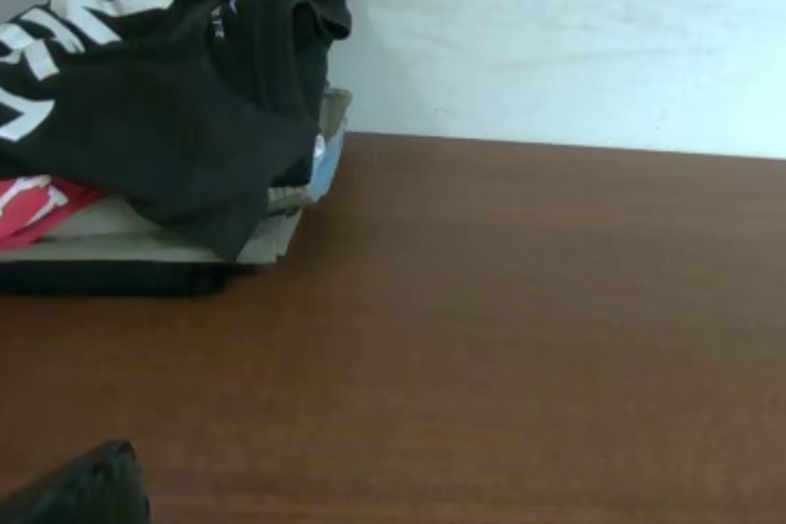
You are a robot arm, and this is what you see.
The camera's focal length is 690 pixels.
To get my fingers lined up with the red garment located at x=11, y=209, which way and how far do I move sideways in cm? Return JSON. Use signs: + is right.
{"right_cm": -26.3}
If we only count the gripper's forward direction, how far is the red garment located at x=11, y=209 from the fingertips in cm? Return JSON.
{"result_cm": 27.3}
